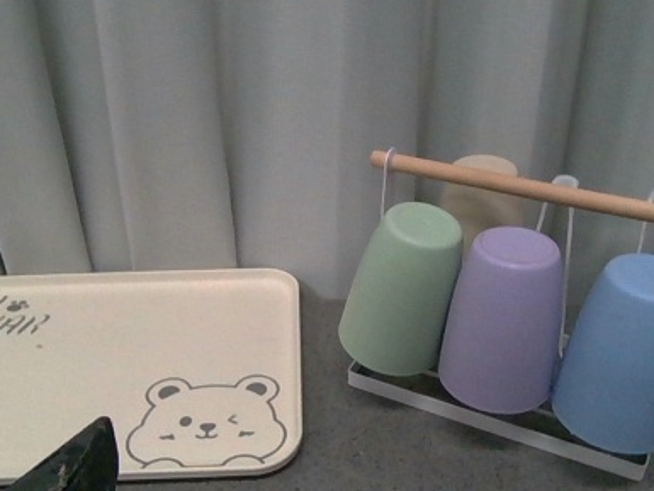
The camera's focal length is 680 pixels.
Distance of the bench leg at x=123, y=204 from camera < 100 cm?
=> Not found.
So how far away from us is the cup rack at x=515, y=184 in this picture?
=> Approximately 48.0 cm.
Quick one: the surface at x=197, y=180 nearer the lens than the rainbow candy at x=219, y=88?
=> No rainbow candy in this image.
